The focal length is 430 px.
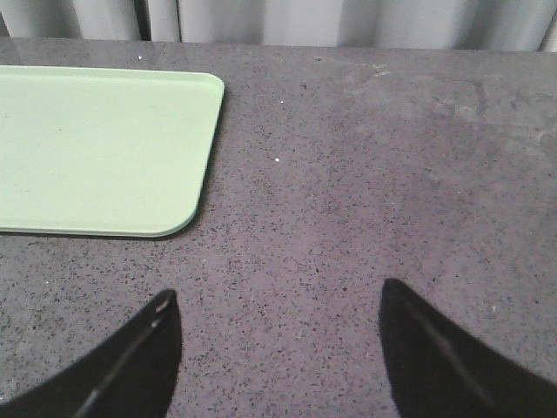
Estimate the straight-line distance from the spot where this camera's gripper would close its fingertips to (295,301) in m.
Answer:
0.219

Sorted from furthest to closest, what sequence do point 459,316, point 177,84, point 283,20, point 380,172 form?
1. point 283,20
2. point 177,84
3. point 380,172
4. point 459,316

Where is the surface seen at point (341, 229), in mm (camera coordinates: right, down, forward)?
(59, 27, 383)

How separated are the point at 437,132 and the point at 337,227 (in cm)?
19.3

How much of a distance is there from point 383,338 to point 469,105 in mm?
488

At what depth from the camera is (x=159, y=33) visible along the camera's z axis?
640mm

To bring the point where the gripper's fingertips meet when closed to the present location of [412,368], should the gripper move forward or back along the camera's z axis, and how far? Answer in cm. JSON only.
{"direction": "back", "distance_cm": 2.4}

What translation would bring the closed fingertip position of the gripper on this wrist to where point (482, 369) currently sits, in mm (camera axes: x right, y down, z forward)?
(31, -4, -45)

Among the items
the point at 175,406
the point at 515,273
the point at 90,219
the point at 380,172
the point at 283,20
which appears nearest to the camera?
the point at 175,406

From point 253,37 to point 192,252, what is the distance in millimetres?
409

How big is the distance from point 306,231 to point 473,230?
0.489 ft

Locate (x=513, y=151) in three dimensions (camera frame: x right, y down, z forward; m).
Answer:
(0.256, -0.050, 0.464)

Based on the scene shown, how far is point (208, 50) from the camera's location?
62.0cm

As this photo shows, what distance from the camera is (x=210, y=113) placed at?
0.504m

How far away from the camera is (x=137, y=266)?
1.155 feet

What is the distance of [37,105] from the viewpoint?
0.507 m

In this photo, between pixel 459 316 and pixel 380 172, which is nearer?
pixel 459 316

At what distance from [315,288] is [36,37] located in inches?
23.17

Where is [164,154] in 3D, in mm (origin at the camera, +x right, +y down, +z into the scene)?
(-116, -46, 450)

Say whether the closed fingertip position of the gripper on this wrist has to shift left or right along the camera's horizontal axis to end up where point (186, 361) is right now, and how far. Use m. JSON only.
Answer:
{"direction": "left", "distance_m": 0.064}

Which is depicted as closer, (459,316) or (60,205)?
(459,316)

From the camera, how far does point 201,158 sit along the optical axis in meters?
0.446

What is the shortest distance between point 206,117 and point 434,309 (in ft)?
1.427

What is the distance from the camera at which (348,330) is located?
31.4 centimetres

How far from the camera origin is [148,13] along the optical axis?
2.062 feet

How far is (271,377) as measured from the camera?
0.950 ft

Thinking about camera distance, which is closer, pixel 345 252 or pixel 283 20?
pixel 345 252
